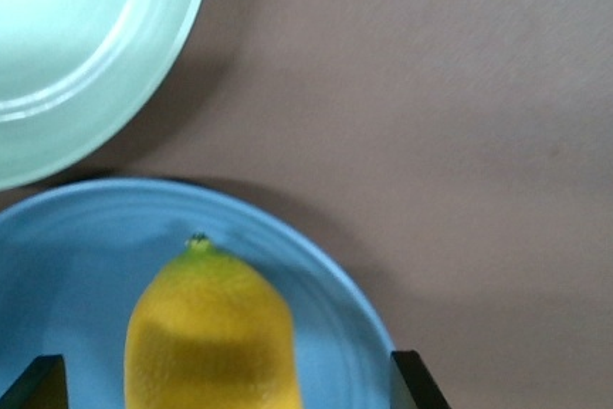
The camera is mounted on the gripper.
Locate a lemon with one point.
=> (213, 394)
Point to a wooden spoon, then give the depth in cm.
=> I can't find the wooden spoon in this picture.
